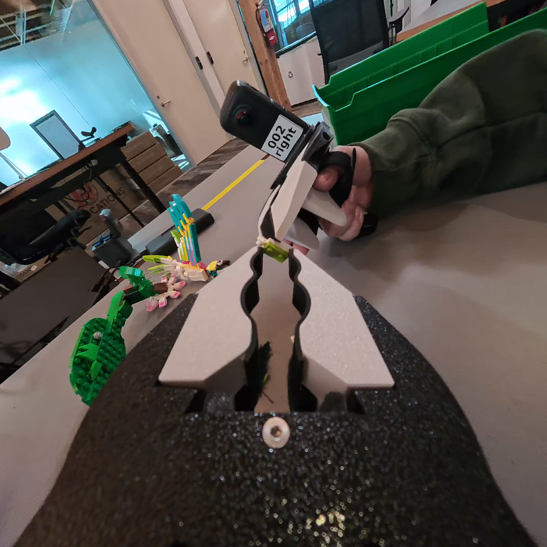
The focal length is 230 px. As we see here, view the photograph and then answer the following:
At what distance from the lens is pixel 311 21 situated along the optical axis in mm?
4053

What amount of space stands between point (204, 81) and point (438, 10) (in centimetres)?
359.5

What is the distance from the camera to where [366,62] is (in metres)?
0.41

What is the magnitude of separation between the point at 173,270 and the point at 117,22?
441.6 cm

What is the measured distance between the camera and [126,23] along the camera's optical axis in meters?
2.92

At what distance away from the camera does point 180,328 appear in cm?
7.9

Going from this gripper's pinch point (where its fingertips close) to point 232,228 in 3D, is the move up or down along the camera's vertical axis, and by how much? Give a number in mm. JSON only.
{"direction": "up", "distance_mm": 60}

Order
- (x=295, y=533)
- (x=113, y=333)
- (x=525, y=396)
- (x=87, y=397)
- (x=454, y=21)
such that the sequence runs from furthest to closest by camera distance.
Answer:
(x=454, y=21) > (x=113, y=333) > (x=87, y=397) > (x=525, y=396) > (x=295, y=533)

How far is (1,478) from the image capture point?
22.0 centimetres

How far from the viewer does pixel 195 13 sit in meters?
3.39

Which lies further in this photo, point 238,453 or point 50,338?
point 50,338

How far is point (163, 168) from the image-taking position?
3.64 m

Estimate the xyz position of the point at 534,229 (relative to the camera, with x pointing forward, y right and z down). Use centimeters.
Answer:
(18.7, 21.3, -3.6)

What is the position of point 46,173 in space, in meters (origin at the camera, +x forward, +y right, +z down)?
(1.164, -1.150, -0.509)

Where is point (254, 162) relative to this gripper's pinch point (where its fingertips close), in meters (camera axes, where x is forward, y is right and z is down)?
(0.439, -0.049, -0.270)

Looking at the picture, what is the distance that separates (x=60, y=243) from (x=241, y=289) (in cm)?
245.2

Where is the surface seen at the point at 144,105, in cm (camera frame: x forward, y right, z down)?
(331.9, -186.4, -242.5)

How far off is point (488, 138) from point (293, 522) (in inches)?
11.65

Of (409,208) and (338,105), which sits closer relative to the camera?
(409,208)

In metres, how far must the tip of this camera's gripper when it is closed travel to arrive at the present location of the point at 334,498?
0.12

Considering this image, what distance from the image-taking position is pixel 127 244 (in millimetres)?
472

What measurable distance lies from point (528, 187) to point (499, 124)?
0.224 feet

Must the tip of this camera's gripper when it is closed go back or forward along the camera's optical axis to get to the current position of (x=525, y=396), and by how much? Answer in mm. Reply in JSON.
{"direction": "back", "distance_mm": 27}

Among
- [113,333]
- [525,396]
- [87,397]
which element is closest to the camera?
[525,396]

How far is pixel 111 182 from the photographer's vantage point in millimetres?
3355

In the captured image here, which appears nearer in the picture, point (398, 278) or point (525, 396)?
point (525, 396)

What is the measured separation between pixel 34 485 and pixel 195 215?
0.39 m
